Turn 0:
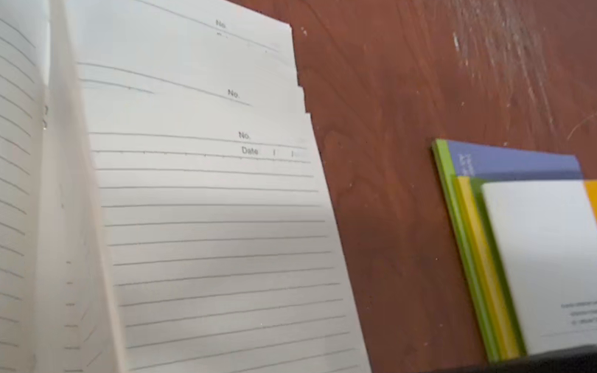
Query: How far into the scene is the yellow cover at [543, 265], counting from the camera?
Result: Roughly 319 mm.
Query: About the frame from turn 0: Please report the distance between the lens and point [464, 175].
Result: Roughly 345 mm.
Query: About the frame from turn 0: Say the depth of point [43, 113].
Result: Roughly 213 mm.
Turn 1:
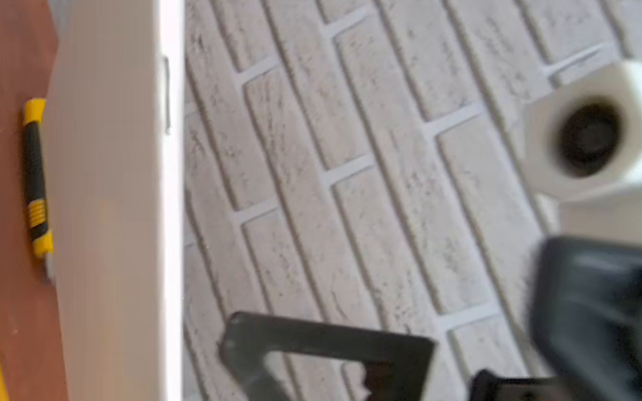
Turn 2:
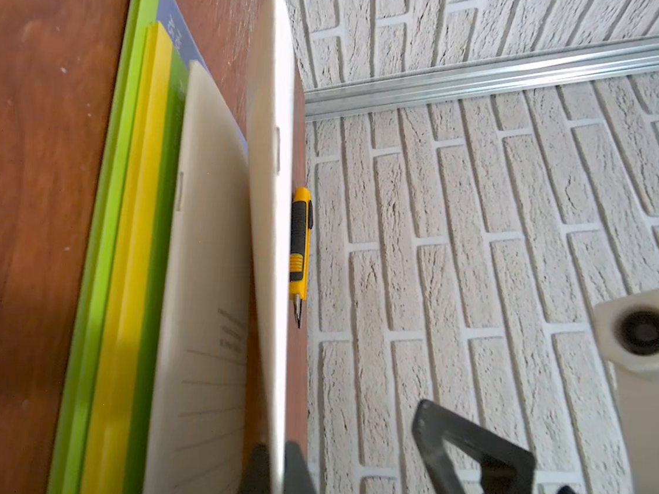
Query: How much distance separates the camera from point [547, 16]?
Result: Roughly 586 mm.
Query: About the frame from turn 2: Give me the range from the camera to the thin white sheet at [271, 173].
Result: Roughly 71 mm.
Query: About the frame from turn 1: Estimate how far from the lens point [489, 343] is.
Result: Roughly 492 mm.
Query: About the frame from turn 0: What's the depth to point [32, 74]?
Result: Roughly 216 mm.
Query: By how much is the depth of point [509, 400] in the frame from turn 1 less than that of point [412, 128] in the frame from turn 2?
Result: 454 mm.
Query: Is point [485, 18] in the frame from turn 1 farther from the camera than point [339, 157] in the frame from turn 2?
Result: No.
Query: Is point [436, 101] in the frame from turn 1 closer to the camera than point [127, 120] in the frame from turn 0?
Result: No.
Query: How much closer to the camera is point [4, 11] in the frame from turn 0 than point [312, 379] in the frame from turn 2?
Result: 290 mm.
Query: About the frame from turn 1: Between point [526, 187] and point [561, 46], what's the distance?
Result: Roughly 107 mm.
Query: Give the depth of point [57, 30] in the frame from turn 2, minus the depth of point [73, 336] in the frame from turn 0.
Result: -89 mm.
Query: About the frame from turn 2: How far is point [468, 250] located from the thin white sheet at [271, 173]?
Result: Roughly 520 mm.
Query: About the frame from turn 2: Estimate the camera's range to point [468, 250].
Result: Roughly 554 mm.
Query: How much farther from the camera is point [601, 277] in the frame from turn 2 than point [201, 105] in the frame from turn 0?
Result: 266 mm.
